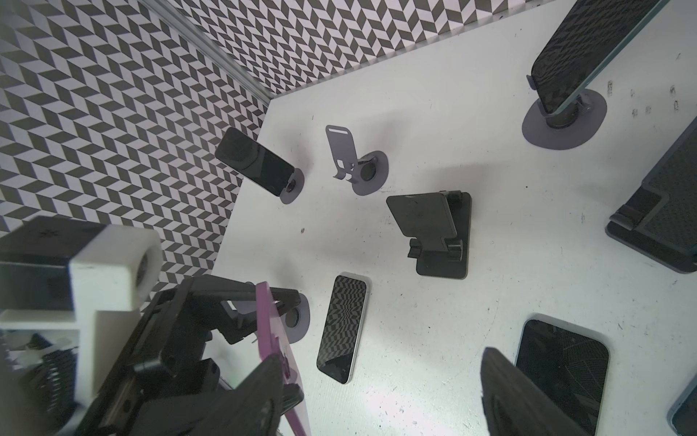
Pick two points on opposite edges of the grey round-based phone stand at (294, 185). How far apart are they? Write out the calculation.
Real size ≈ 8.4 cm
Endpoints: (284, 204), (302, 172)
Size in the image = sqrt((302 - 284)^2 + (204 - 172)^2) = 37 px
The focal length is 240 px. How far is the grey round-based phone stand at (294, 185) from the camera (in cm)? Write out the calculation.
Distance from the camera = focal length * real size / size in the image = 240 * 8.4 / 37 = 54.5 cm
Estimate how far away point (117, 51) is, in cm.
53.3
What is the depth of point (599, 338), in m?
0.24
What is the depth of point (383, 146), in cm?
46.1
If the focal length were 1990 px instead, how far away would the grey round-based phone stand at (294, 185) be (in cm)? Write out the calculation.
Distance from the camera = focal length * real size / size in the image = 1990 * 8.4 / 37 = 451.8 cm
